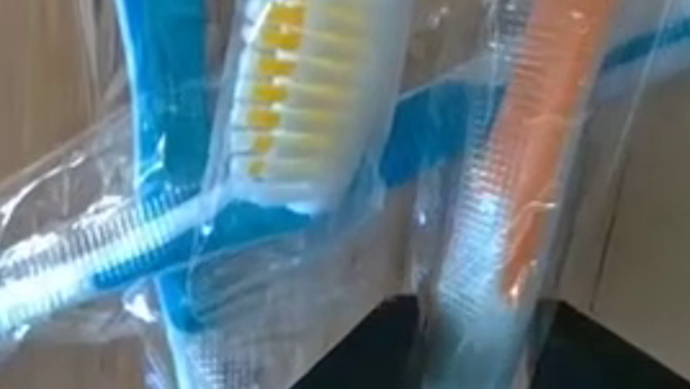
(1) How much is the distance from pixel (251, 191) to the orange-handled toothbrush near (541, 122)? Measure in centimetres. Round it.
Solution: approx 4 centimetres
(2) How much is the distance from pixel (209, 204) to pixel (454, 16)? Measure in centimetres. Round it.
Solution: approx 4 centimetres
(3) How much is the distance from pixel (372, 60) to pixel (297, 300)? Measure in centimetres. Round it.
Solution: approx 4 centimetres
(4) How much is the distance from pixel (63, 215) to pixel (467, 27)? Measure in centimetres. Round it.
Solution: approx 6 centimetres
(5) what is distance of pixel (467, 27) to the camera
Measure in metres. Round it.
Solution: Depth: 0.11 metres.
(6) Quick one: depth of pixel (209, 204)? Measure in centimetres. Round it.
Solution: Somewhere near 10 centimetres.
